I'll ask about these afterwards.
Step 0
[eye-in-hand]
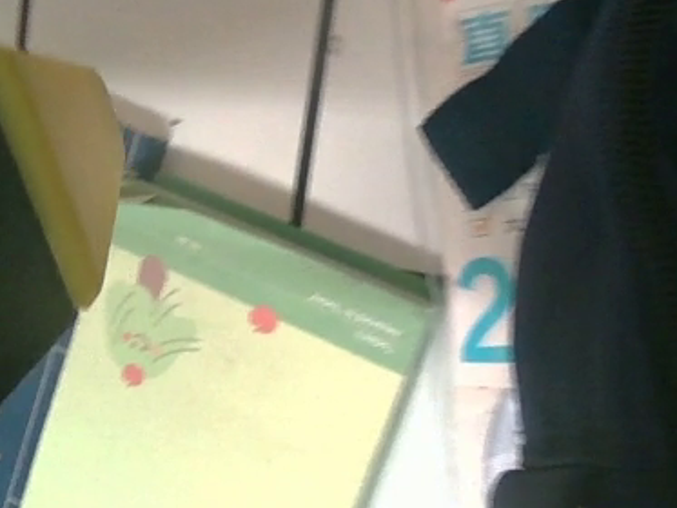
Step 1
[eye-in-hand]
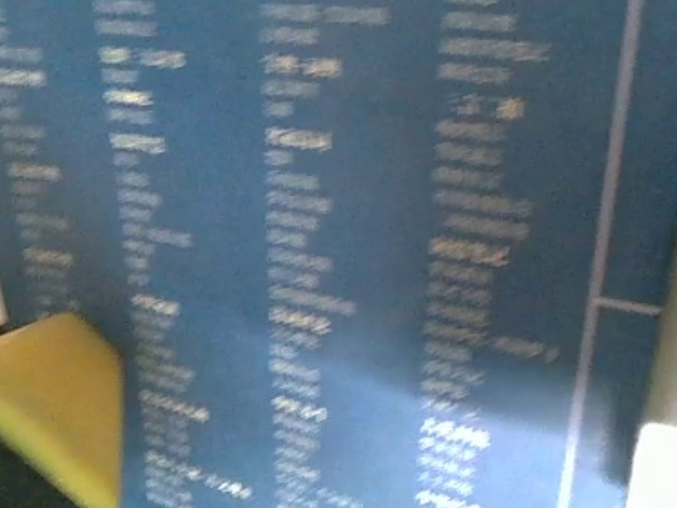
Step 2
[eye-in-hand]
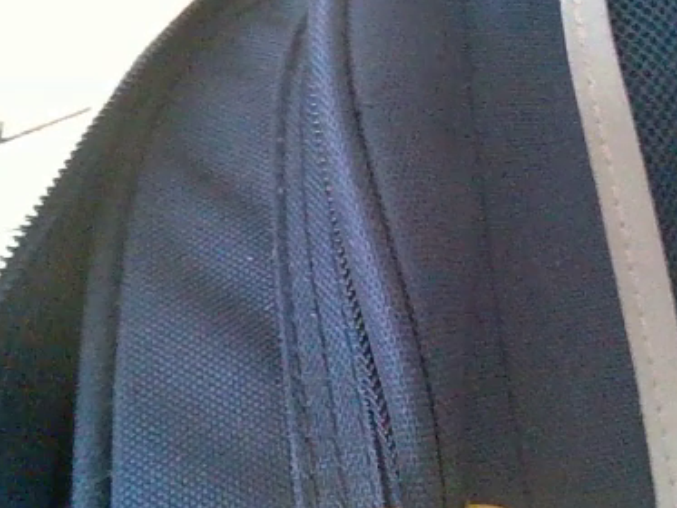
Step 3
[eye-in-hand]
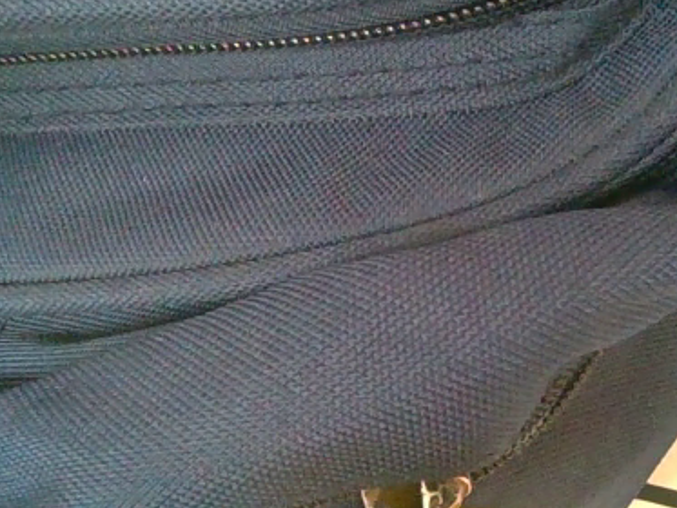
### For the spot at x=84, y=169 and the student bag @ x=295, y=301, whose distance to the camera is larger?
The spot at x=84, y=169

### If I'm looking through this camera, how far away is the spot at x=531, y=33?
9.3 centimetres

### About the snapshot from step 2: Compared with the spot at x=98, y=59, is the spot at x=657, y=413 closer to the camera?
Yes

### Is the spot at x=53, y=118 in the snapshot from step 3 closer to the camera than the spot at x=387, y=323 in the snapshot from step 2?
No

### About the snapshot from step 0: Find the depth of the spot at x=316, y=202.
19.0 centimetres

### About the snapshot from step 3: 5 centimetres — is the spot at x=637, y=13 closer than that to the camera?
No

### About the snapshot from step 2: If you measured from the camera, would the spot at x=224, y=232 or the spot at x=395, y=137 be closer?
The spot at x=395, y=137

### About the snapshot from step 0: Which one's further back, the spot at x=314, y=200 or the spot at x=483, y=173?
The spot at x=314, y=200

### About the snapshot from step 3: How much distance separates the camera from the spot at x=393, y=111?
9.9 centimetres

